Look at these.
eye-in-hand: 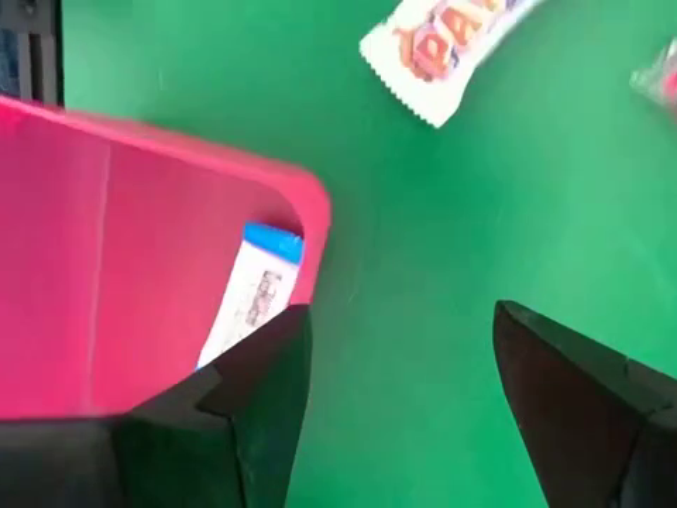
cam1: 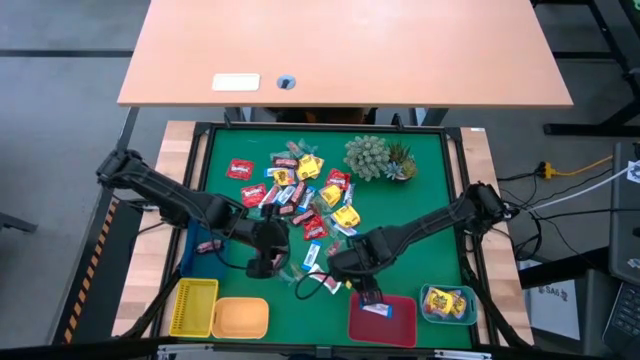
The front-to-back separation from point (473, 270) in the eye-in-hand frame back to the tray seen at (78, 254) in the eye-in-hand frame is 0.030 m.
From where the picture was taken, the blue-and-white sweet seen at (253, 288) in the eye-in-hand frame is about 0.209 m away.
